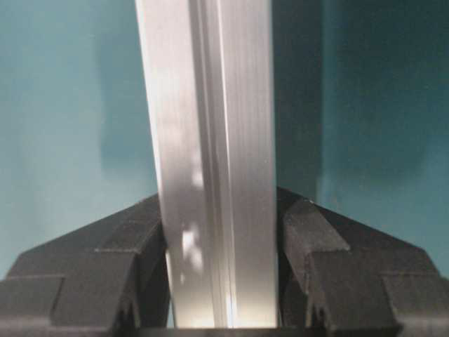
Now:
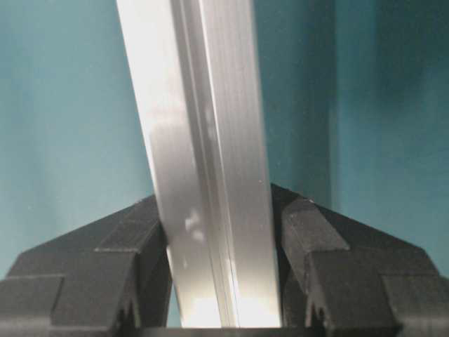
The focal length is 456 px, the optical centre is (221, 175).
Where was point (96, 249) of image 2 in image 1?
on the gripper
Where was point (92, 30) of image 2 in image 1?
[105, 21]
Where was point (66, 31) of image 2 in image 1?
[73, 21]
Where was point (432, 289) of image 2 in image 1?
on the gripper
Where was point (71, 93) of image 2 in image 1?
[76, 93]
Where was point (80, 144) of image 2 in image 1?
[82, 153]
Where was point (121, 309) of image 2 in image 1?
on the gripper
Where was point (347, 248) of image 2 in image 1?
on the gripper
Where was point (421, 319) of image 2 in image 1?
on the gripper
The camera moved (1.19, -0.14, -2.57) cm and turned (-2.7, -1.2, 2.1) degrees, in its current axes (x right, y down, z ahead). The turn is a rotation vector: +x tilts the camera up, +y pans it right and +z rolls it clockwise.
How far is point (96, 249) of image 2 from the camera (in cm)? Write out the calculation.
Same point in image 1: it moves with the camera, so can't triangulate
Estimated depth: about 9.3 cm
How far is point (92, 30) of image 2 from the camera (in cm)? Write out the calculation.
Same point in image 1: (105, 21)
Lens distortion: small
With the camera's turn undone = (105, 21) rotated by (2.7, 1.2, -2.1) degrees = (107, 2)
Disparity in y = 2 - 30 = -28 px
Pixels from centre = 2 - 175 = -173 px
Depth = (focal length * move down - pixels from centre * move ahead) / disparity = (456 * (-0.14) - (-173) * (-2.57)) / (-28) = (-63.84 - 444.61) / (-28) = -508.45 / (-28) = 18.2 cm
